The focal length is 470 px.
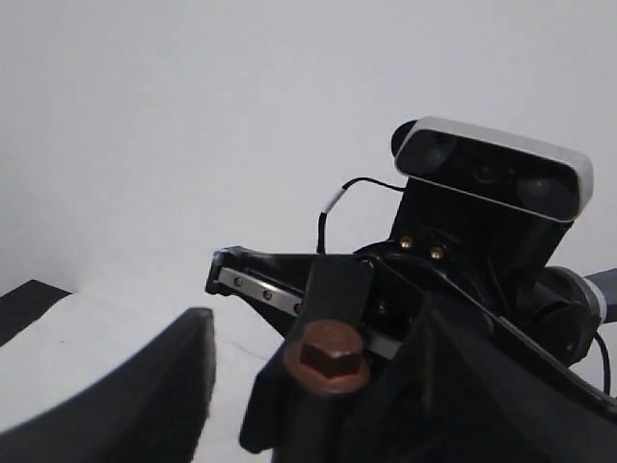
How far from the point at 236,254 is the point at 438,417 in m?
0.119

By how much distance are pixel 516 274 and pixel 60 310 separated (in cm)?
72.8

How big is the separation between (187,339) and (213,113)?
0.542 m

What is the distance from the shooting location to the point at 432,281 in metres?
0.176

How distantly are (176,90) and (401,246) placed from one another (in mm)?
493

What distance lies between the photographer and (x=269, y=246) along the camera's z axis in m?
0.669

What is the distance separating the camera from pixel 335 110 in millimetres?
581

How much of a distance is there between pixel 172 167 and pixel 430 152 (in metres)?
0.524

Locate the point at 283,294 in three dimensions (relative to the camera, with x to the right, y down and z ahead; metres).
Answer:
(-0.010, 0.034, 0.193)

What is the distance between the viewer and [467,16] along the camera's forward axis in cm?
51.7

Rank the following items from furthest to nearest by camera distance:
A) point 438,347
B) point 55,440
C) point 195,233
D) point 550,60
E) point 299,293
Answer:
point 195,233 > point 550,60 > point 299,293 > point 438,347 > point 55,440

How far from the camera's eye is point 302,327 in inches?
4.98

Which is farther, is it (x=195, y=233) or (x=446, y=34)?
(x=195, y=233)

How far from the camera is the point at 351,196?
0.634 m

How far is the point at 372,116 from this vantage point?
576 millimetres

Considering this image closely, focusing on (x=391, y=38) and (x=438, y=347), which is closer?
(x=438, y=347)

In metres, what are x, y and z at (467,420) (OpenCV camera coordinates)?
(0.030, 0.040, 0.093)

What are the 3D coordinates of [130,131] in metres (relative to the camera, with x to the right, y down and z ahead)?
(-0.240, -0.106, 0.643)

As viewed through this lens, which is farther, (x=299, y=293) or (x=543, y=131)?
(x=543, y=131)

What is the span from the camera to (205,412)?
0.114m

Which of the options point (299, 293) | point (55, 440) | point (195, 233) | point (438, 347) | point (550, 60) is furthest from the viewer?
point (195, 233)

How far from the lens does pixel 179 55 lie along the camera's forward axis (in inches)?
23.20

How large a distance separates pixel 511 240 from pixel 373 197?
44.0cm
